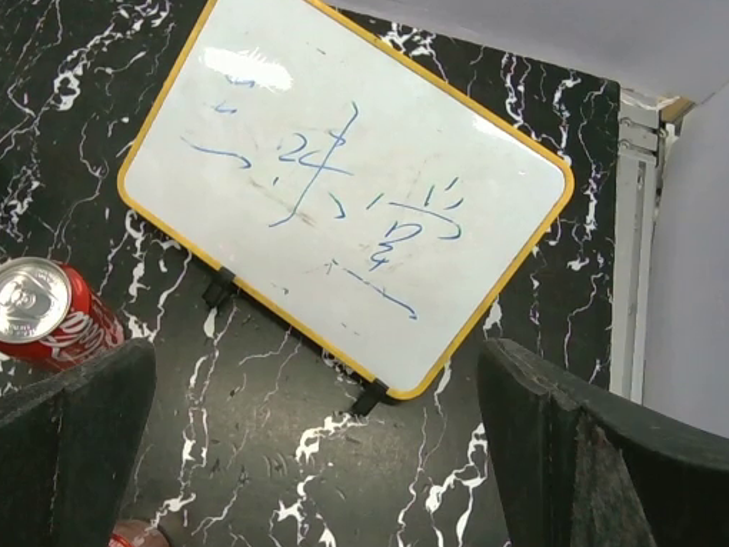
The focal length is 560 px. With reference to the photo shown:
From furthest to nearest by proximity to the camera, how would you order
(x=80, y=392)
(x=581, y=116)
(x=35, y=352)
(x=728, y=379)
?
(x=581, y=116)
(x=728, y=379)
(x=35, y=352)
(x=80, y=392)

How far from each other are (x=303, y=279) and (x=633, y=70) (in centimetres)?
43.5

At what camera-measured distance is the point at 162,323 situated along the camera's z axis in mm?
448

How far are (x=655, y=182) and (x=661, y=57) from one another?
12.6 centimetres

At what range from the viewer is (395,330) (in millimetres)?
425

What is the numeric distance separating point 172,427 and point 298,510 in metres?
0.114

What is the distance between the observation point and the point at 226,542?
399 mm

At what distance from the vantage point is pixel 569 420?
95 mm

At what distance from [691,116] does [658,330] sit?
251mm

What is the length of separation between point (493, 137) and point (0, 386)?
0.407m

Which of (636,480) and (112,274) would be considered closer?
(636,480)

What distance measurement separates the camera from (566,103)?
59.5 cm

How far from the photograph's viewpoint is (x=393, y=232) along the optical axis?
1.362 feet

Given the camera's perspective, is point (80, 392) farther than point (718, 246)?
No

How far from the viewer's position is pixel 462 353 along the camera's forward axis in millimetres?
480

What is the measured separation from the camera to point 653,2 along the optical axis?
531 millimetres

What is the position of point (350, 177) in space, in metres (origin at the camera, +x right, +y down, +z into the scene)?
(-0.010, -0.070, 0.416)

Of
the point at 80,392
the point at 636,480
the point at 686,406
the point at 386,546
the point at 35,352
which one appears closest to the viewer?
the point at 636,480

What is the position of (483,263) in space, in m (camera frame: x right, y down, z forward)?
(0.085, -0.007, 0.407)

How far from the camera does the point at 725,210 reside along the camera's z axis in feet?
1.690

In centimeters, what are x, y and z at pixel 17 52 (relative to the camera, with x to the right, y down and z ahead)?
(-32.4, -20.7, 51.5)

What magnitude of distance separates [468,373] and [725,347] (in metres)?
0.209

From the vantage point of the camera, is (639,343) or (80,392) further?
(639,343)
